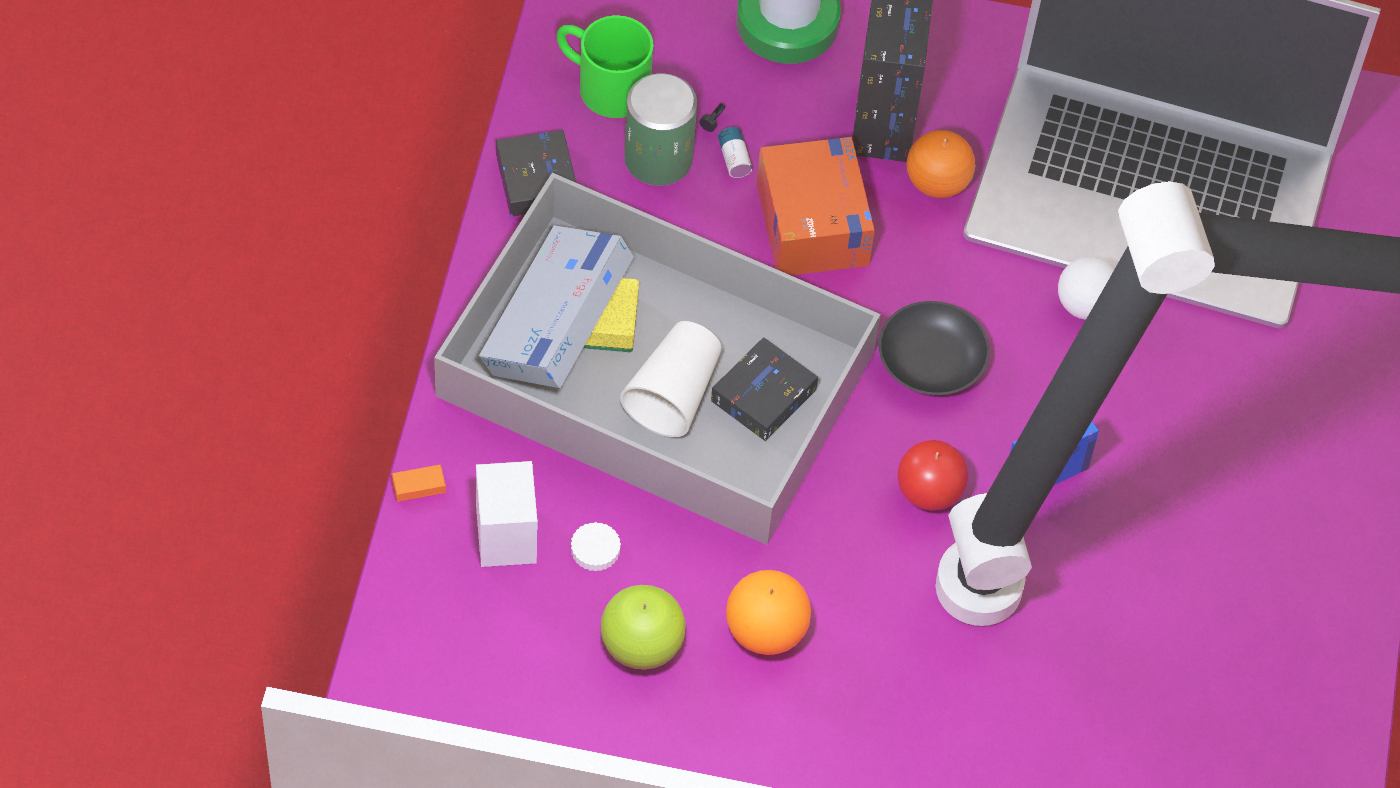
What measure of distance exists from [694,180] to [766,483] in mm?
385

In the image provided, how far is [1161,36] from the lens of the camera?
3793 millimetres

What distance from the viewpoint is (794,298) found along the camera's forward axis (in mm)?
3676

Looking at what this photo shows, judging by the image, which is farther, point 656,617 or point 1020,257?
point 1020,257

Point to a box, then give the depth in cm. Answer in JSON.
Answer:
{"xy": [531, 166], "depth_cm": 376.9}

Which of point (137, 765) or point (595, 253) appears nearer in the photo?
point (595, 253)

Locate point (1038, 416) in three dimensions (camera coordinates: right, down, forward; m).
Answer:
(0.314, 0.021, 3.278)

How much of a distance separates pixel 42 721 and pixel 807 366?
109.8 cm

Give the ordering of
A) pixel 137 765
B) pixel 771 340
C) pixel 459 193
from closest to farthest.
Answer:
pixel 771 340 → pixel 137 765 → pixel 459 193

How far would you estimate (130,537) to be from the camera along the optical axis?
14.142ft

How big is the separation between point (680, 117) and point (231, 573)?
947 mm

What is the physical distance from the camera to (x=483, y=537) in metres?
3.49

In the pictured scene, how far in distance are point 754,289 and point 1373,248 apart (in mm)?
785

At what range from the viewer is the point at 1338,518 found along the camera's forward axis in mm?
3619

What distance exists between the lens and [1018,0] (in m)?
4.82

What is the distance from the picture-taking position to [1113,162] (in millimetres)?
3827

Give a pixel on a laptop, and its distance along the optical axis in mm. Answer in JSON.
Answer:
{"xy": [1170, 118], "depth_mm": 3863}

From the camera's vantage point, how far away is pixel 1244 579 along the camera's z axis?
3.58m

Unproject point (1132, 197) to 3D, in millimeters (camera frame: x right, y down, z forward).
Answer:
(374, -170, 3052)
